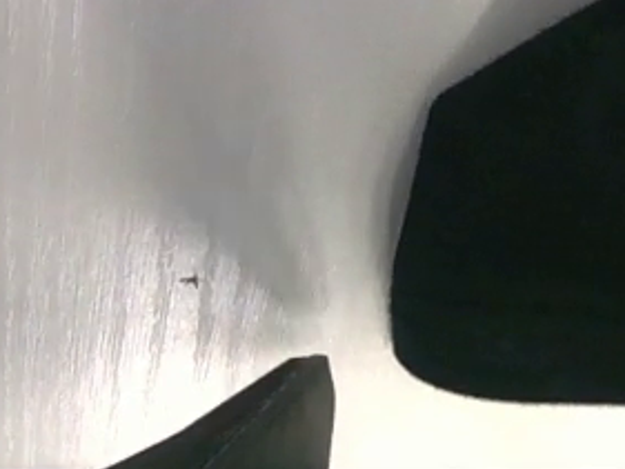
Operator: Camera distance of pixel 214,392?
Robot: Estimated at 166 millimeters.
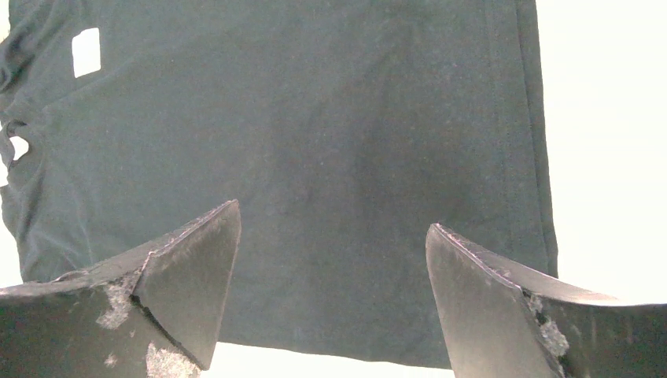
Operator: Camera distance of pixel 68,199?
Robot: Estimated at 423 millimeters.
